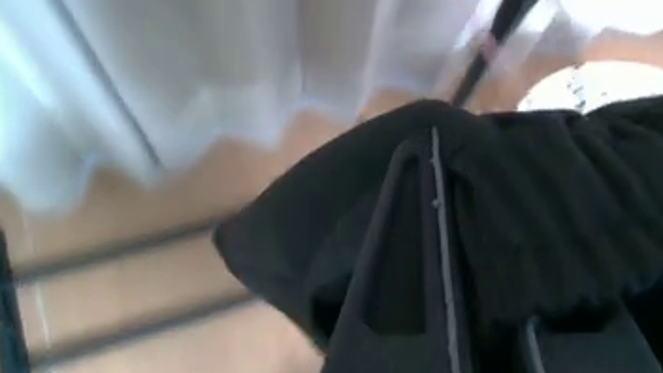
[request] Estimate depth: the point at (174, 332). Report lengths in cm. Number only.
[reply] 122.6
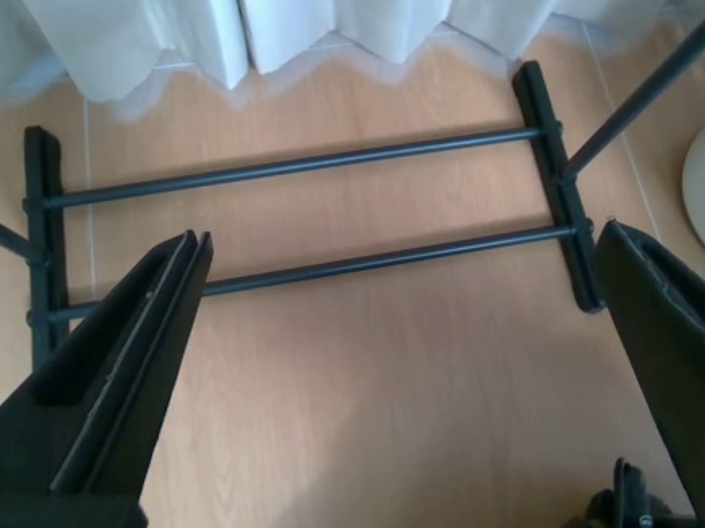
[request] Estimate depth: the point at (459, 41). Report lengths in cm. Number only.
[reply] 88.5
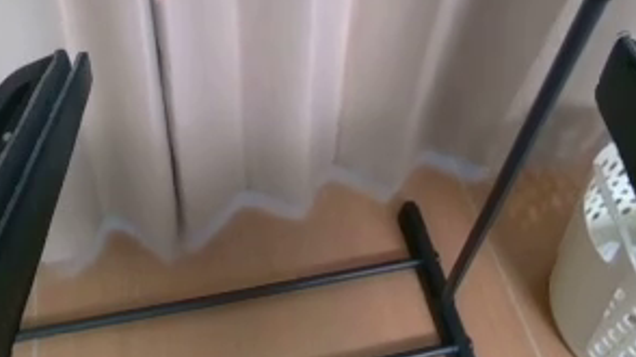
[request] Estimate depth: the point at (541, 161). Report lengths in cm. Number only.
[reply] 151.0
